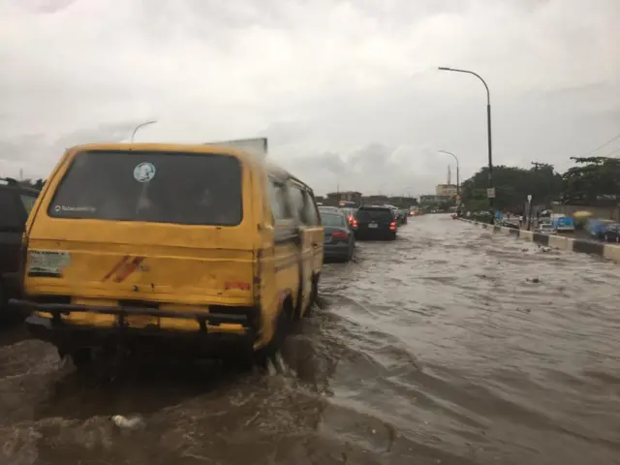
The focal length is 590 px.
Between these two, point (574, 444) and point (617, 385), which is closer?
point (574, 444)

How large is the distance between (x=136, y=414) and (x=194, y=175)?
67.8 inches

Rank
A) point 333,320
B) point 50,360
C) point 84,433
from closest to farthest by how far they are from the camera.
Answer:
point 84,433, point 50,360, point 333,320

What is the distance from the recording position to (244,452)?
11.4 ft

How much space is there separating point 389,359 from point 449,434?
1.88 metres

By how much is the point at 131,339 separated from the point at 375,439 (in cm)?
182

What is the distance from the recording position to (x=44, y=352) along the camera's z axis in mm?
5598

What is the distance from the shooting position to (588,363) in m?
5.71

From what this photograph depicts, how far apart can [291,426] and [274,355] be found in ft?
4.92

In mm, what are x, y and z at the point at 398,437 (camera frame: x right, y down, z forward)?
(568, 1314, 3779)

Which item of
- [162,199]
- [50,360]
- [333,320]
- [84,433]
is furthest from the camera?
[333,320]

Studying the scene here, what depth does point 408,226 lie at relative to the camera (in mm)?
47438

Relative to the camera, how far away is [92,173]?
441 centimetres

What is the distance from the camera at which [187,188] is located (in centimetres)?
434

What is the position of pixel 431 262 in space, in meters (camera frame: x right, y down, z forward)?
(3.27, 0.79, 15.84)

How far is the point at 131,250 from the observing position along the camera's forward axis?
4.14 m

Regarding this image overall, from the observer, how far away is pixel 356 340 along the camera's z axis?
21.5 feet

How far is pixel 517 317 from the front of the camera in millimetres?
7988

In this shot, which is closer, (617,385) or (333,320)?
(617,385)

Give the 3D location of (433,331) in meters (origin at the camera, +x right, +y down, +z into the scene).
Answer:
(1.48, 1.19, 7.06)

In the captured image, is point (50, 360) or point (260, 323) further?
point (50, 360)

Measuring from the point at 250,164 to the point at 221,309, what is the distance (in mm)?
1110

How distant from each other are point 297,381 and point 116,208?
2.02m
